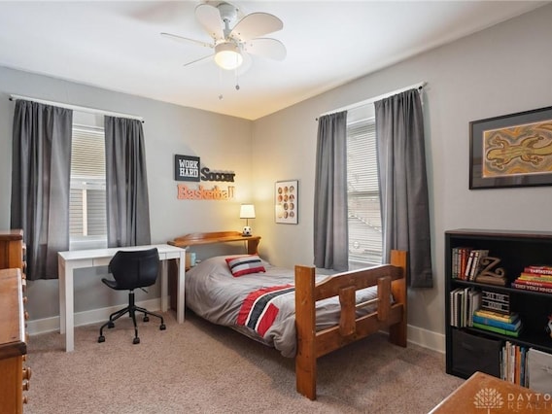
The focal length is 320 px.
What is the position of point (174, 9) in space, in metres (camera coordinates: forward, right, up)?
(2.18, -0.71, 1.37)

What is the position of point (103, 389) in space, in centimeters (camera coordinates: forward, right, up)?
(217, -120, -126)

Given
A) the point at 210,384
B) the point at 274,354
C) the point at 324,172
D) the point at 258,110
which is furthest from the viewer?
the point at 258,110

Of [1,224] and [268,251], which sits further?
[268,251]

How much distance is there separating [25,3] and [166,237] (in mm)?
2564

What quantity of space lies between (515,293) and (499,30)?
6.32 feet

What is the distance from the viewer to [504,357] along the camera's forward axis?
6.86 ft

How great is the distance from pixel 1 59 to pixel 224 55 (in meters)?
2.25

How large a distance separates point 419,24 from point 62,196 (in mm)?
3585

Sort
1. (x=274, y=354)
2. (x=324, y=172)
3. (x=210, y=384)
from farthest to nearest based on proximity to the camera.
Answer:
1. (x=324, y=172)
2. (x=274, y=354)
3. (x=210, y=384)

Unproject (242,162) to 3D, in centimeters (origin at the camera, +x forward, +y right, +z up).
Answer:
(464, -50, 65)

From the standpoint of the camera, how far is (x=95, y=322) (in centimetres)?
343

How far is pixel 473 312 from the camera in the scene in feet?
7.47

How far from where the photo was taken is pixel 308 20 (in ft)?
7.64

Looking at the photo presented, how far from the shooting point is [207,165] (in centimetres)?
429

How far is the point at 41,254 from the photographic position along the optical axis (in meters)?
3.06

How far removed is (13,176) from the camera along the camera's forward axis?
296 cm

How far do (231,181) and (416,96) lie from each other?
2.61m

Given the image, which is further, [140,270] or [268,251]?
[268,251]

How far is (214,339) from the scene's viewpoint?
300 centimetres

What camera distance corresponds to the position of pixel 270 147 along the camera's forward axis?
4429mm

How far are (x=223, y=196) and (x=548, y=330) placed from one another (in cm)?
358

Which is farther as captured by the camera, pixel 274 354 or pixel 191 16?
pixel 274 354
